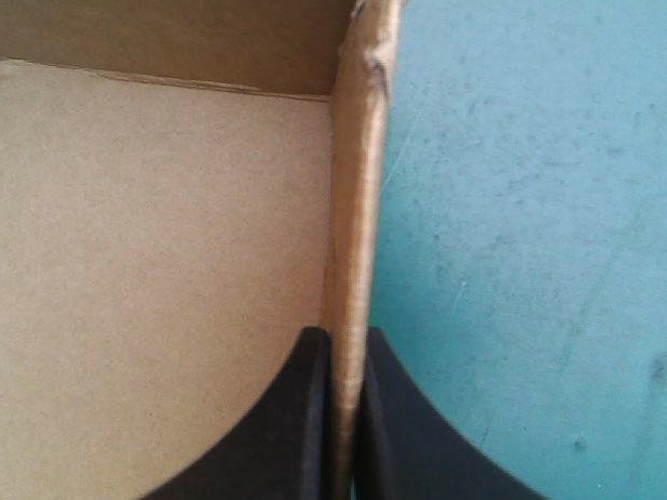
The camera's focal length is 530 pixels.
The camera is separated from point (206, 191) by 17 cm.
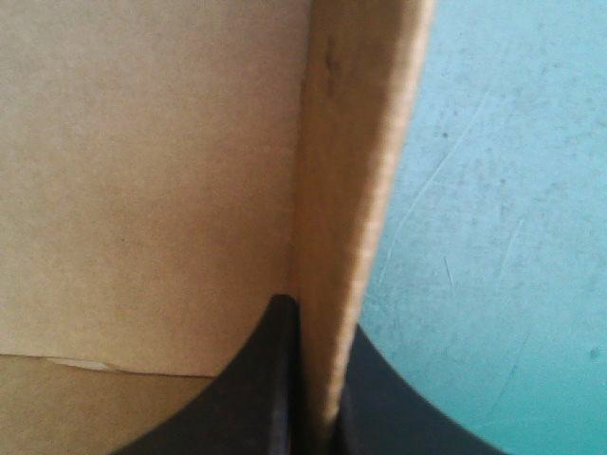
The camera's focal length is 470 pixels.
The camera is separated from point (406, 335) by 20 cm.
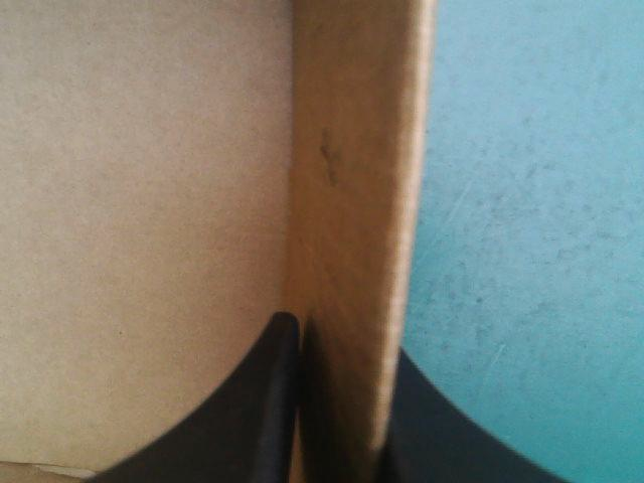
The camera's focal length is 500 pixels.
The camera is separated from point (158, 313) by 17 cm.
